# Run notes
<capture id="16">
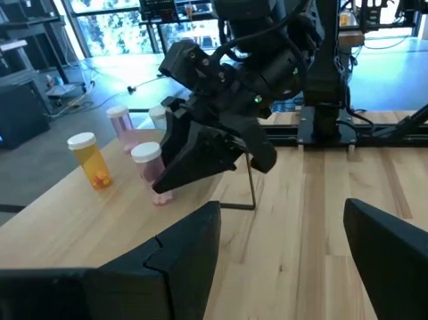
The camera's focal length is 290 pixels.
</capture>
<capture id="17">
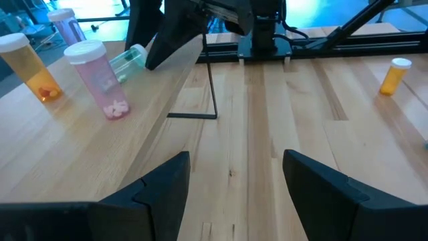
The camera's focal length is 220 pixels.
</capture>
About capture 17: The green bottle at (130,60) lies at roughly 23 centimeters from the camera.
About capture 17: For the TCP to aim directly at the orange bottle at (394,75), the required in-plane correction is 30 centimeters right and 0 centimeters up.
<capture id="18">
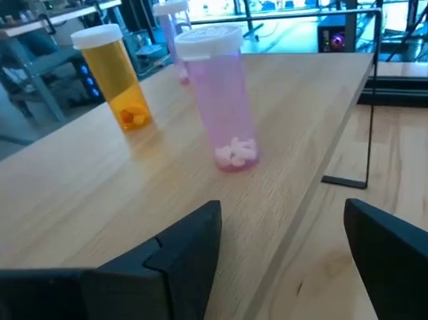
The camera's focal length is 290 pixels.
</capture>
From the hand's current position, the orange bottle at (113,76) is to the left.
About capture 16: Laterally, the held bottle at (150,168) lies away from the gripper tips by 12 centimeters left.
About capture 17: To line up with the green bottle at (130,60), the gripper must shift left.
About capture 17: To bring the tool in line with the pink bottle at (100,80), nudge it left.
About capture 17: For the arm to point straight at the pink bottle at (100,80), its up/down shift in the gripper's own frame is 3 centimeters up.
